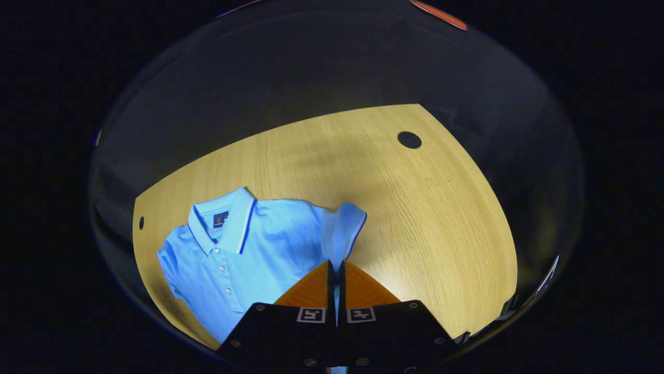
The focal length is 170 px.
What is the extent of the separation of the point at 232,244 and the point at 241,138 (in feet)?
0.91

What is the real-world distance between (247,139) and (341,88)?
0.25m

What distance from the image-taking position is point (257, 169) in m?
0.29

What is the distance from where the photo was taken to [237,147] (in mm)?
332

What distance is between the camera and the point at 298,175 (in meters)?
0.28

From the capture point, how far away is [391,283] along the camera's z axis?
0.604 feet

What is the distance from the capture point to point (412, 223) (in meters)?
0.22

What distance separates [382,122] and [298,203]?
0.26 meters

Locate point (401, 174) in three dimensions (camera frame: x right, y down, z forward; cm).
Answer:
(11.5, -3.2, 26.1)

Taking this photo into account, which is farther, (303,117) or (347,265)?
(303,117)

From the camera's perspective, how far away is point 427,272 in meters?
0.18

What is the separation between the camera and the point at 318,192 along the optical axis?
0.849 feet

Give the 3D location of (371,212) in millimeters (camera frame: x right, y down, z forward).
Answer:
(56, 35, 236)

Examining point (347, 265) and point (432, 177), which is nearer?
point (347, 265)

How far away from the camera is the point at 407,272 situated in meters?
0.19

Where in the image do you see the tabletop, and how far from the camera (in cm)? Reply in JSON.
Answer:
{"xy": [415, 218], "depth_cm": 22.4}

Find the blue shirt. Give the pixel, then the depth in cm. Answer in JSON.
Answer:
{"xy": [244, 249], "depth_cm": 21.5}

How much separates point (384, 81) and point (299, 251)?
15.62 inches

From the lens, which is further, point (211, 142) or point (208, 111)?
point (211, 142)
